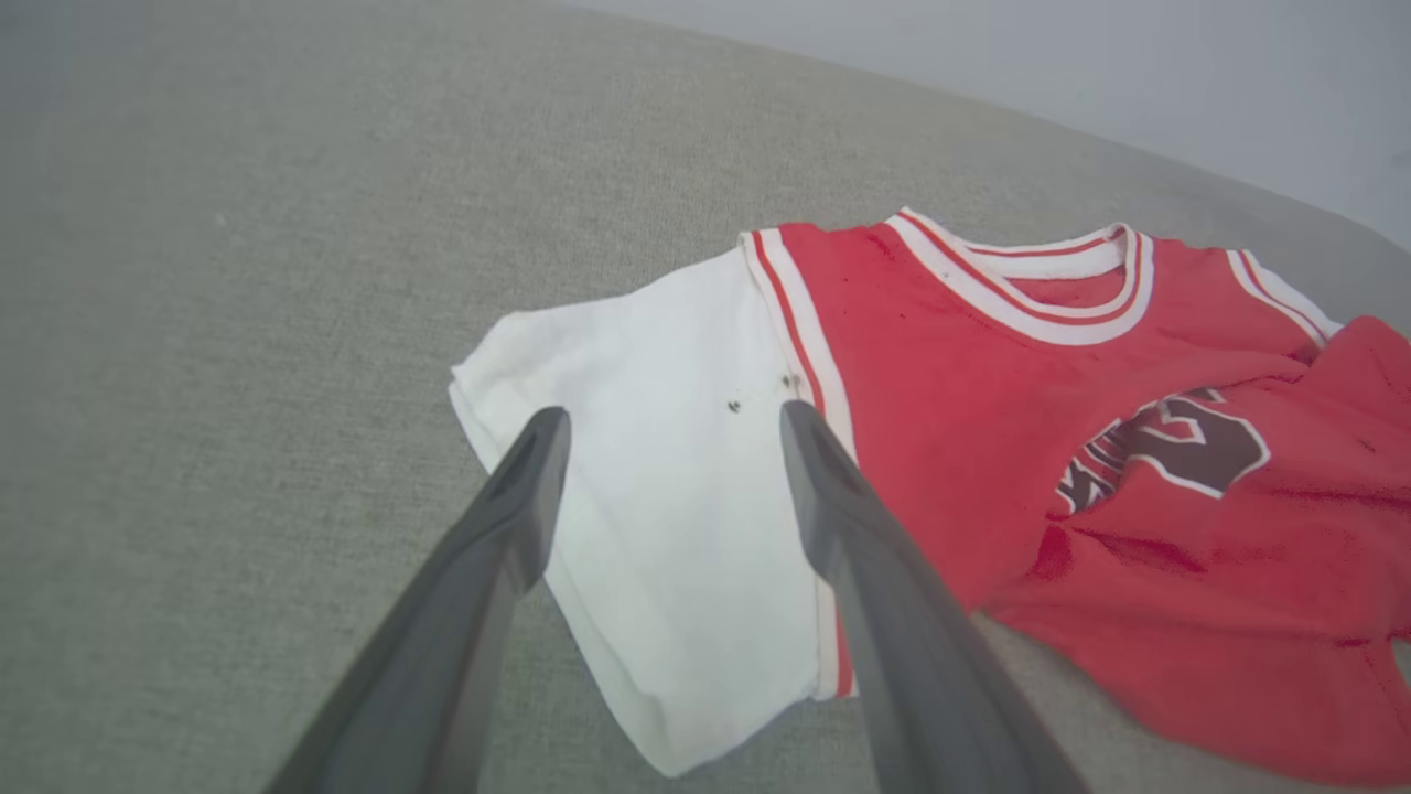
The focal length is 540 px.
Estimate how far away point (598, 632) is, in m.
0.15
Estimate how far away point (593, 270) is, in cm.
20.9
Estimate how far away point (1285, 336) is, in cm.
25.0
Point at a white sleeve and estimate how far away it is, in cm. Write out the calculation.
Pixel: (684, 586)
Opposite edges: (586, 304), (773, 716)
Size in the image = √((773 − 586)² + (716 − 304)²) = 452 px
True size ≈ 14.4 cm
Distance from the camera = focal length × true size ÷ size in the image = 540 × 14.4 ÷ 452 = 17.2 cm
